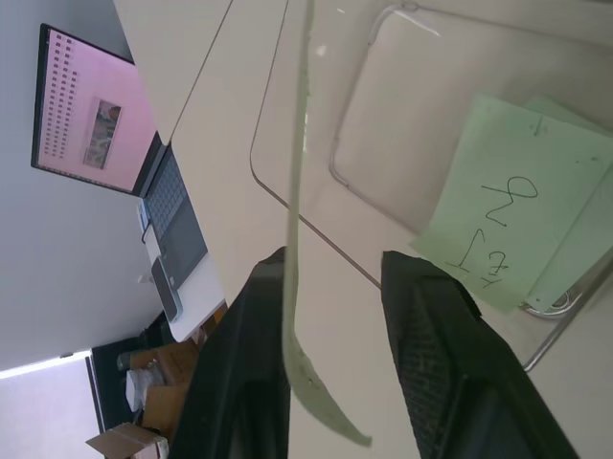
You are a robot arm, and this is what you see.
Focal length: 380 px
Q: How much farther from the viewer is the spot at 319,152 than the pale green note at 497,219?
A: How much farther the spot at 319,152 is than the pale green note at 497,219 from the camera: 9.1 centimeters.
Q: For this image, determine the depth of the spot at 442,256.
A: The distance between the lens and the spot at 442,256 is 17.0 centimeters.
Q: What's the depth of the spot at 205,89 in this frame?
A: The spot at 205,89 sits 34.7 centimeters from the camera.
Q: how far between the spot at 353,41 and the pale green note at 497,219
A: The Euclidean distance from the spot at 353,41 to the pale green note at 497,219 measures 12.9 centimeters.
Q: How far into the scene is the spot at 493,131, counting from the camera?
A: From where the picture was taken, the spot at 493,131 is about 14.7 centimeters away.
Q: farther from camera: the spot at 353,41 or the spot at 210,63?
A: Comparing the spot at 210,63 and the spot at 353,41, the more distant object is the spot at 210,63.
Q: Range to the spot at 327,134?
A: The spot at 327,134 appears at a camera distance of 23.5 centimeters.
